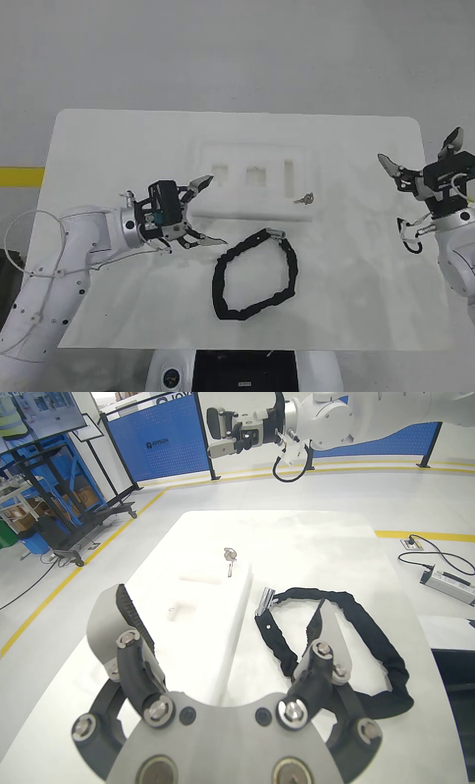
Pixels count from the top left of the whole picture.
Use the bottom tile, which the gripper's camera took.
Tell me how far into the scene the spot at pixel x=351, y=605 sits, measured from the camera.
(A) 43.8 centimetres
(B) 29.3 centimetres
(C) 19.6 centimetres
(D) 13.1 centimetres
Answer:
(B) 29.3 centimetres
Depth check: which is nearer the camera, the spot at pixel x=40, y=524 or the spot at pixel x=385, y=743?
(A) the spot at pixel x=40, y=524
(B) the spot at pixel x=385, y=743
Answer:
(B) the spot at pixel x=385, y=743
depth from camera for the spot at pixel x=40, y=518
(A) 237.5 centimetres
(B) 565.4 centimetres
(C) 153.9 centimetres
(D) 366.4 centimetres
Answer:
(C) 153.9 centimetres
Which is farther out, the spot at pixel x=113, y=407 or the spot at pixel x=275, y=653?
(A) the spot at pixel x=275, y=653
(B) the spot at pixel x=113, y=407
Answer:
(B) the spot at pixel x=113, y=407
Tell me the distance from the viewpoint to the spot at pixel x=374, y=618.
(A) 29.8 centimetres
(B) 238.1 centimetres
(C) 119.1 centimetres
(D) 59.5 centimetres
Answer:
(A) 29.8 centimetres
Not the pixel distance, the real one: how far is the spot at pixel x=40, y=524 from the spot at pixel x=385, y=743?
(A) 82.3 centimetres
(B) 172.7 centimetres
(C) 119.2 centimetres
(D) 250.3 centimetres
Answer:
(D) 250.3 centimetres
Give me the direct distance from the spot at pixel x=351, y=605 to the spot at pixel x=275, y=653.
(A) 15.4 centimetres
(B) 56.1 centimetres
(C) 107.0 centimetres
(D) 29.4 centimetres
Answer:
(A) 15.4 centimetres
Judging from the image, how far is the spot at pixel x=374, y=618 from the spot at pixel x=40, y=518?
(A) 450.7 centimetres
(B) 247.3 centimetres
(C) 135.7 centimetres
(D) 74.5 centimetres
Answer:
(B) 247.3 centimetres
